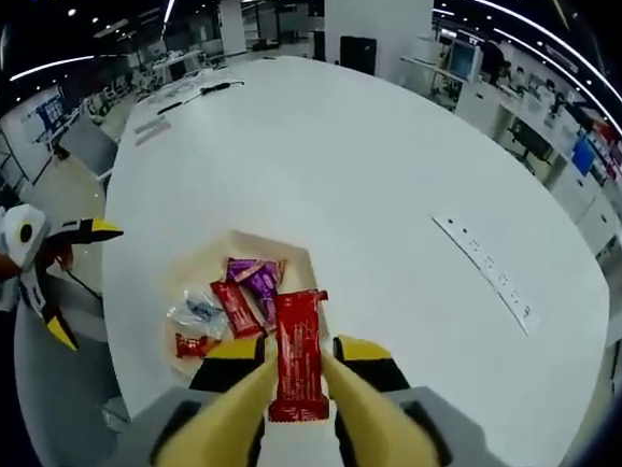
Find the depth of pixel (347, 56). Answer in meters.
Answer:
2.000 m.
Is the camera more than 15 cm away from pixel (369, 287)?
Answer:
Yes.
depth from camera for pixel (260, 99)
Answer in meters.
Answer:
0.684 m.
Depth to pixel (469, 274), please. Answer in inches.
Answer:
11.5 in.
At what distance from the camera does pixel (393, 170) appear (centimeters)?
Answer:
43.3 cm.
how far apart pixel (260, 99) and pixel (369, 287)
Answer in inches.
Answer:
28.2 in.
